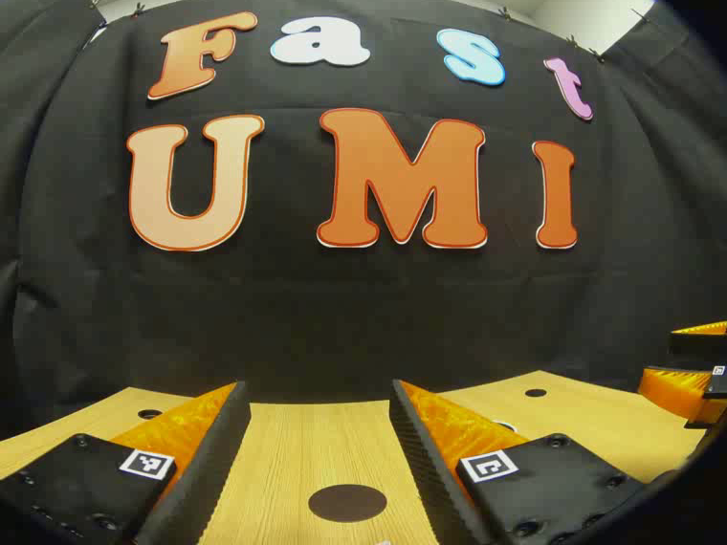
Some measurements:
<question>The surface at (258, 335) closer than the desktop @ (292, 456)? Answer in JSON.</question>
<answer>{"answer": false}</answer>
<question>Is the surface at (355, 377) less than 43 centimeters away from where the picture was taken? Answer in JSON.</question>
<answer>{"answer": false}</answer>
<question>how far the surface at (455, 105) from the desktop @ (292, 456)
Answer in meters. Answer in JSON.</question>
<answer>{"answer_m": 0.937}</answer>
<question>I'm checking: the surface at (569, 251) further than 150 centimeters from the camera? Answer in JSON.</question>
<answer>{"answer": false}</answer>
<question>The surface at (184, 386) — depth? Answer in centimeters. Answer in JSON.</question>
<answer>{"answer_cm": 60.2}</answer>
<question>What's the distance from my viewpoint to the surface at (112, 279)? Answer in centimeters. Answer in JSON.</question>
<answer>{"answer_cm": 57.6}</answer>
